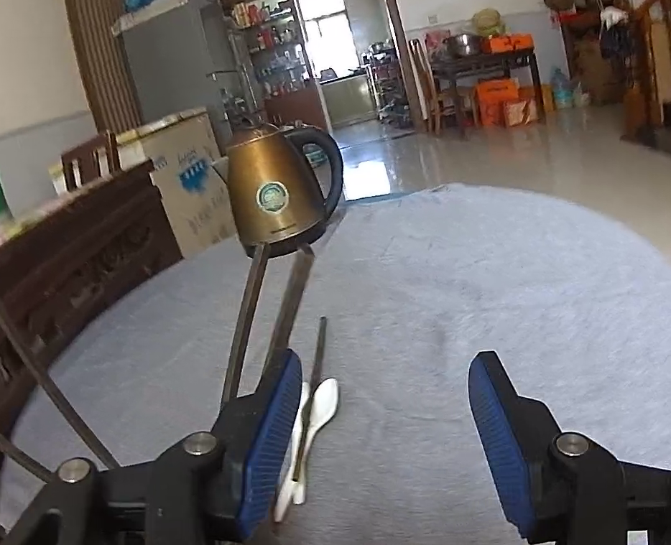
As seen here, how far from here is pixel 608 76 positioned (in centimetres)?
372.4

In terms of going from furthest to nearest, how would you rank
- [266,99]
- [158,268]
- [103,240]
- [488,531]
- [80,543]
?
[266,99] > [158,268] > [103,240] > [488,531] > [80,543]

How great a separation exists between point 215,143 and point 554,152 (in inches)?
92.13

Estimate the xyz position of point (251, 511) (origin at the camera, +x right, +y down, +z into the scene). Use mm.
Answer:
(-16, 43, 71)

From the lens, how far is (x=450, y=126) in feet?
14.192

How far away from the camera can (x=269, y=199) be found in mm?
700

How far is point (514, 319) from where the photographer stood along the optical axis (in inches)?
15.99

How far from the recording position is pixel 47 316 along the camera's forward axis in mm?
622

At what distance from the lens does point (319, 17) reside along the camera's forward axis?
4.259m

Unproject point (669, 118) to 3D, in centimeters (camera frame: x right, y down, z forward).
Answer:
(231.9, -105.7, 229.0)

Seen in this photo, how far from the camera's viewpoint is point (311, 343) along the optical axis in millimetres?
476

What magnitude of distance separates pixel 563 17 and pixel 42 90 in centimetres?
495.2

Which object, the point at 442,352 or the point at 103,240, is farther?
the point at 103,240

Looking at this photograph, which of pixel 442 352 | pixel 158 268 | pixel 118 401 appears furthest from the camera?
pixel 158 268

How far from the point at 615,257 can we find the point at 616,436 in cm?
26.7

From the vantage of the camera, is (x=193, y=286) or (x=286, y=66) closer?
(x=193, y=286)

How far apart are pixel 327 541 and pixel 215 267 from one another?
1.922 feet

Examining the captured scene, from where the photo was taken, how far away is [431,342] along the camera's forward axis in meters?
0.419

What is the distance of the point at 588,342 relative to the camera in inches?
13.42

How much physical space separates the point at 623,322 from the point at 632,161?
2610 millimetres

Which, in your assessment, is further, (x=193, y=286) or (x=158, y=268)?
(x=158, y=268)

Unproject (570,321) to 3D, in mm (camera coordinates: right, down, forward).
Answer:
(221, 50, 375)

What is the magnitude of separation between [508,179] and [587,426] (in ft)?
8.407
